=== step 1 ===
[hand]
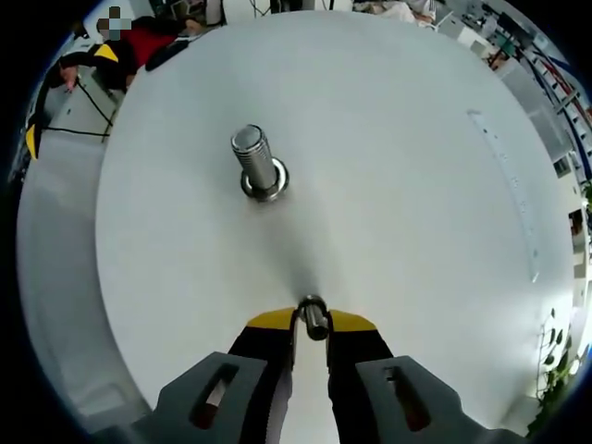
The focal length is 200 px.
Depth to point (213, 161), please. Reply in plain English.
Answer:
Somewhere near 0.159 metres.
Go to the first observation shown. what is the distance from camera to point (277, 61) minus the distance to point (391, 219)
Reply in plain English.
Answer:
Around 0.046 metres, I think.
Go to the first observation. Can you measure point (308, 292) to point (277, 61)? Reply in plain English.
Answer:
Just about 0.279 metres.
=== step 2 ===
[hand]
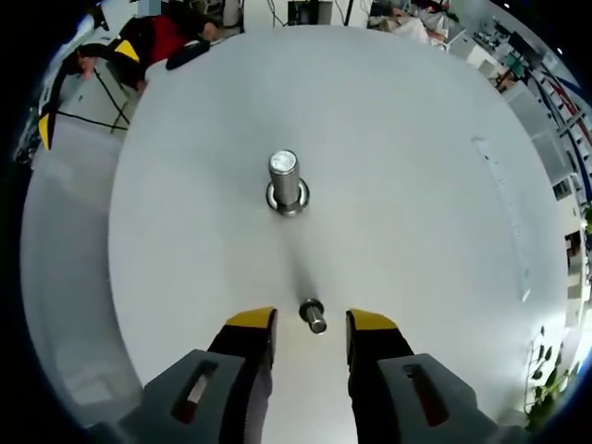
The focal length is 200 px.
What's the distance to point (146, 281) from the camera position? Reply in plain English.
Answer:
About 0.152 metres.
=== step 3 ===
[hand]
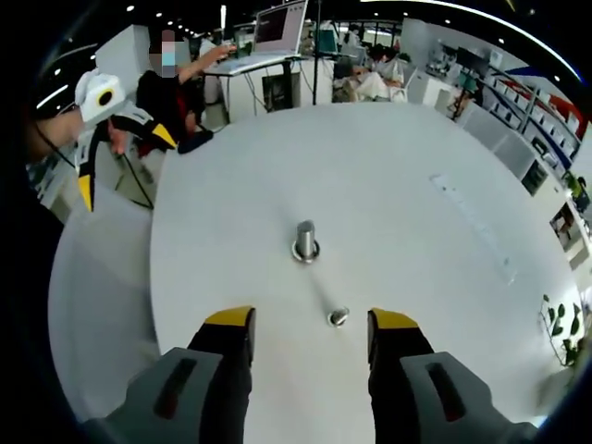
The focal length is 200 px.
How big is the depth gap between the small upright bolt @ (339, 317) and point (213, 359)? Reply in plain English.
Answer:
The small upright bolt @ (339, 317) sits 0.146 metres further back.
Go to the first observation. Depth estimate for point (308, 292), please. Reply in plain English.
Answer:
Roughly 0.137 metres.
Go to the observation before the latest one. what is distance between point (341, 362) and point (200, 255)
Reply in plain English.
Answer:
About 0.159 metres.
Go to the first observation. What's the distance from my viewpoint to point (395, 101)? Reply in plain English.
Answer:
I'd say 0.179 metres.
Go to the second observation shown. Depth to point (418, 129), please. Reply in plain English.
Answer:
Roughly 0.207 metres from the viewpoint.
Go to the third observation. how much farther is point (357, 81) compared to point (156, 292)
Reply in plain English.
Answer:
Looks like 1.445 metres.
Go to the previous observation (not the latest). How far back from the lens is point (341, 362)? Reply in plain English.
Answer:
Depth: 0.141 metres.
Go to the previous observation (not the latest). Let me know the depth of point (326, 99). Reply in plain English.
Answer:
It's roughly 0.212 metres from the lens.
